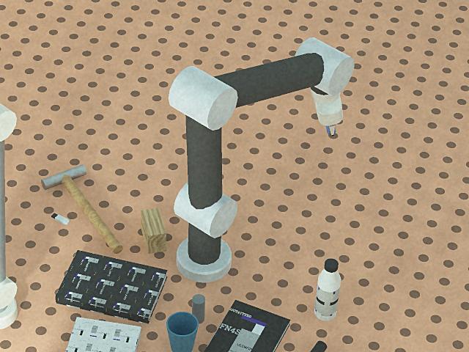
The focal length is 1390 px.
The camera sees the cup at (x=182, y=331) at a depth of 3.0 meters.
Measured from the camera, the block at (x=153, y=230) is 3.2 meters away.
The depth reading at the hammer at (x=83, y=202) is 3.3 meters.
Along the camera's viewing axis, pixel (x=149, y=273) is 3.1 meters out.
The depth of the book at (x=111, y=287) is 3.1 meters.
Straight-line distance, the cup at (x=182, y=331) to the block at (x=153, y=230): 0.3 meters.
